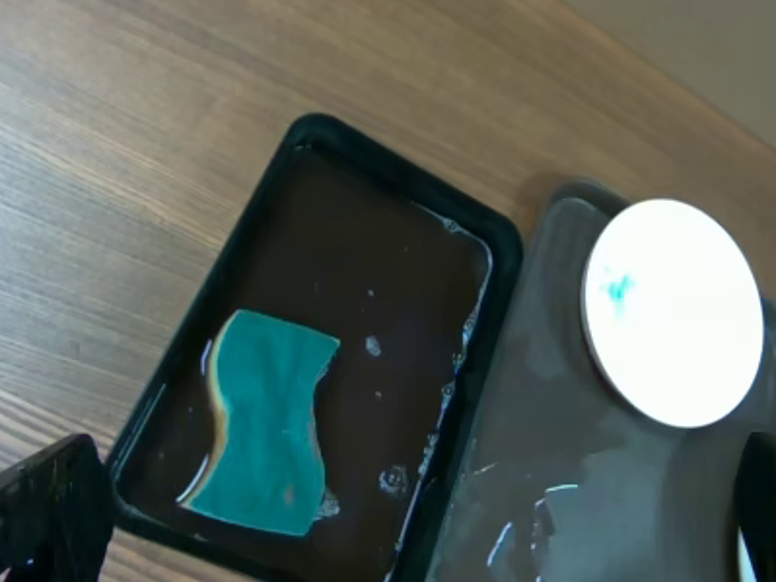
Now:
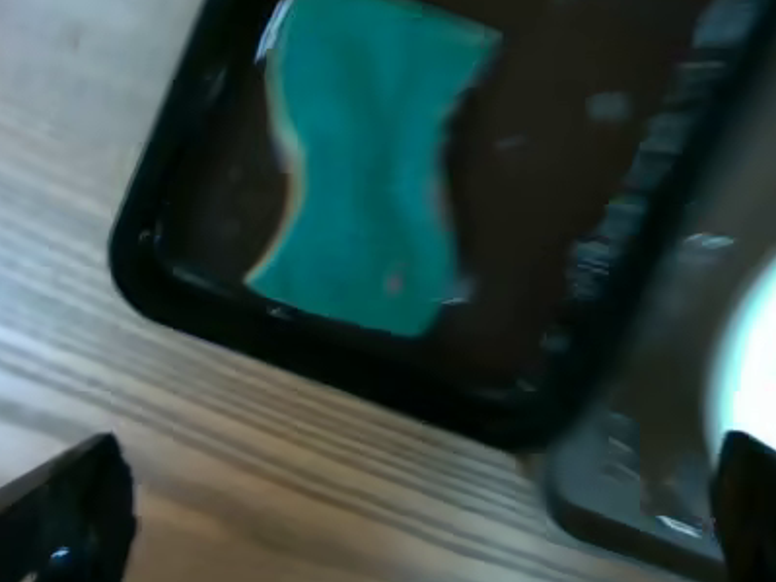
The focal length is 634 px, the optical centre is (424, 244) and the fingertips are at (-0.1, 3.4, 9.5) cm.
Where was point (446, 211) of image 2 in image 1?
[318, 448]
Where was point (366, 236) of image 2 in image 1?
[269, 464]
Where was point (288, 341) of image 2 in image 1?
[207, 550]
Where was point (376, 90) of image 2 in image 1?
[275, 372]
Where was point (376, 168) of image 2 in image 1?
[276, 419]
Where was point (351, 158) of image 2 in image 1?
[259, 414]
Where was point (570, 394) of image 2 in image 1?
[413, 574]
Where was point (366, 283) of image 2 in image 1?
[270, 497]
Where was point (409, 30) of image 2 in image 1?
[297, 334]
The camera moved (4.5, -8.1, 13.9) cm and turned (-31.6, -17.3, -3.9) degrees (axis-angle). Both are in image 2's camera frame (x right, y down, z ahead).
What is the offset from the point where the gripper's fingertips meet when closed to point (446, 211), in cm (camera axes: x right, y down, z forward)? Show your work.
Match in image 1: (318, 448)
Lens distortion: small
With the camera's turn undone = (318, 448) rotated by (31.6, 17.3, 3.9) degrees = (515, 85)
Parallax in y = 85 − 211 = -126 px
Pixels from centre = 85 − 244 = -159 px
Depth = (focal length × move down − pixels from centre × move ahead) / parallax = (634 × (-8.1) − (-159) × 13.9) / (-126) = (-5135.4 − (-2210.1)) / (-126) = -2925.3 / (-126) = 23.2 cm
Right of the camera = (x − centre x) × depth / focal length = (446 − 424) × 23.2 / 634 = 0.8 cm
Down from the camera = (y − centre y) × depth / focal length = (211 − 244) × 23.2 / 634 = -1.2 cm
From the fingertips = (right, down, depth) − fingertips = (0.8, -1.2, 23.2) − (-0.1, 3.4, 9.5) = (0.9, -4.6, 13.7) cm
Would closing now pinch that exact spot? no
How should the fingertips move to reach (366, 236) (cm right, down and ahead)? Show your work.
Match in image 1: (269, 464)
Lens distortion: small
With the camera's turn undone = (269, 464) rotated by (31.6, 17.3, 3.9) degrees = (468, 97)
Parallax in y = 97 − 236 = -139 px
Pixels from centre = 97 − 244 = -147 px
Depth = (focal length × move down − pixels from centre × move ahead) / parallax = (634 × (-8.1) − (-147) × 13.9) / (-139) = (-5135.4 − (-2043.3)) / (-139) = -3092.1 / (-139) = 22.2 cm
Right of the camera = (x − centre x) × depth / focal length = (366 − 424) × 22.2 / 634 = -2.0 cm
Down from the camera = (y − centre y) × depth / focal length = (236 − 244) × 22.2 / 634 = -0.3 cm
From the fingertips = (right, down, depth) − fingertips = (-2.0, -0.3, 22.2) − (-0.1, 3.4, 9.5) = (-1.9, -3.7, 12.7) cm
Would closing now pinch that exact spot? no
